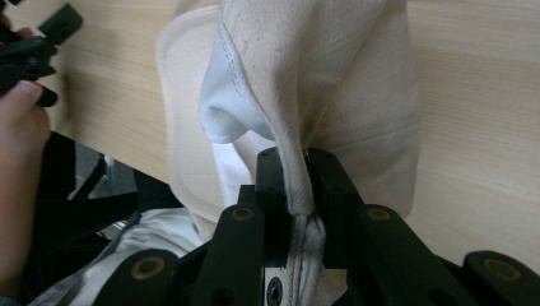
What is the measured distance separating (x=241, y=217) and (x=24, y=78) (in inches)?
12.99

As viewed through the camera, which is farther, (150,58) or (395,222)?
(150,58)

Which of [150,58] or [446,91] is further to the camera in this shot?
[150,58]

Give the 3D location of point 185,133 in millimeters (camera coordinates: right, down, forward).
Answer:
(-88, -20, 288)

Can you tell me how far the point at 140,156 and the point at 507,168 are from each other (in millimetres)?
359

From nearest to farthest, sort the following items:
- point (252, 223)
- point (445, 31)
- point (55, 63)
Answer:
1. point (252, 223)
2. point (445, 31)
3. point (55, 63)

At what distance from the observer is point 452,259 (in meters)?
0.211

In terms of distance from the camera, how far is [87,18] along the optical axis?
0.327 meters

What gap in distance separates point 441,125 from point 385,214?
15.4 cm

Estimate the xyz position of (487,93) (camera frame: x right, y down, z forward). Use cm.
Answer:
(13.9, -3.8, 17.6)

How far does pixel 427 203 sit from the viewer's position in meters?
0.209

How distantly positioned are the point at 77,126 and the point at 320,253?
437mm

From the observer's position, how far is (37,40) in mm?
264

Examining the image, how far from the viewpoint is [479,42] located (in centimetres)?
17.1

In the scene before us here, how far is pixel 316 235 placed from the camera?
76mm

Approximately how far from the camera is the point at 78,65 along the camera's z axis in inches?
14.04

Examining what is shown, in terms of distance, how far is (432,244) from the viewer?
215 mm

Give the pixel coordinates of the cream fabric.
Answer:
[319,82]
